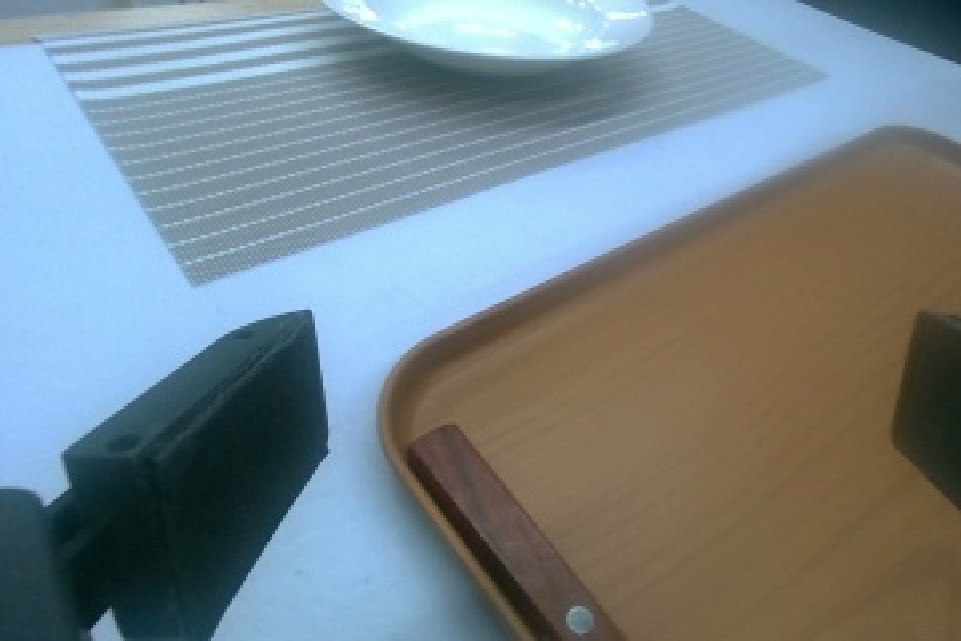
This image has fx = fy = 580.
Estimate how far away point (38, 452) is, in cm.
15.4
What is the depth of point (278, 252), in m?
0.221
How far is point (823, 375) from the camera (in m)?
0.215
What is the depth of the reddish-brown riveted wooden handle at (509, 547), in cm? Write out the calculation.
Real size: about 1.5 cm
Opposite edges: (485, 567), (536, 527)
Apparent size = sqrt((536 - 485)^2 + (567 - 527)^2) = 65 px
Distance = focal length * real size / apparent size = 580 * 1.5 / 65 = 13.4 cm
